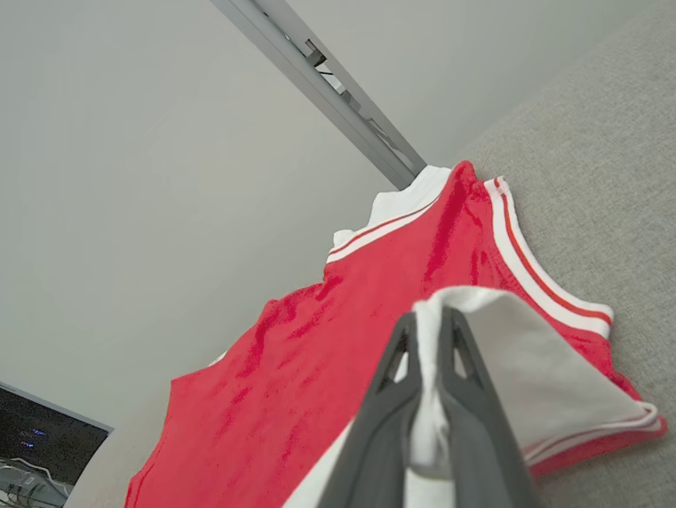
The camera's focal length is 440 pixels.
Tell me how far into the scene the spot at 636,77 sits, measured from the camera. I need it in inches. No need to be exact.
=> 11 inches
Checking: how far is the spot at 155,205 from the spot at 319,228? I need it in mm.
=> 261 millimetres
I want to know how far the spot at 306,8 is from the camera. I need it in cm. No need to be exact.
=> 55 centimetres
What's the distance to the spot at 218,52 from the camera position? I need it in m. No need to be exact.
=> 0.60 metres
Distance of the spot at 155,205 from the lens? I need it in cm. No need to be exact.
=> 77 centimetres
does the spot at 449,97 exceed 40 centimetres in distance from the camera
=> yes
